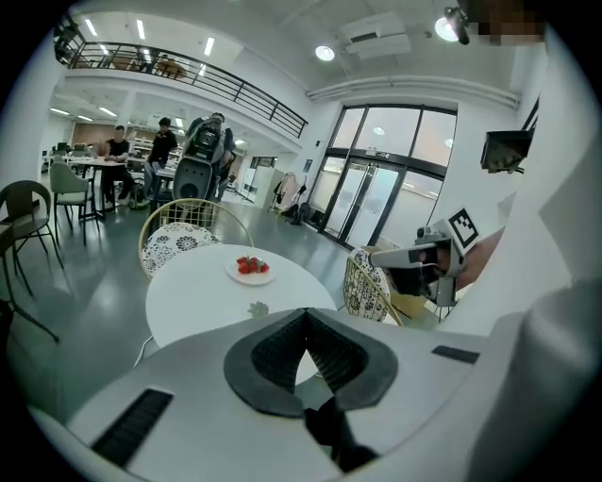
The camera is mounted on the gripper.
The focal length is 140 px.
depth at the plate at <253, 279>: 0.39 meters
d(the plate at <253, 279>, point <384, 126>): 4.93 meters
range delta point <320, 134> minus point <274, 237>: 1.24 meters
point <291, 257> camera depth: 2.35 meters
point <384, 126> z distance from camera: 3.02 meters
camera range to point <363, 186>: 3.59 meters
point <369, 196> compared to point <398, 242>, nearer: Point <398, 242>
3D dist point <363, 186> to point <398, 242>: 1.77 meters
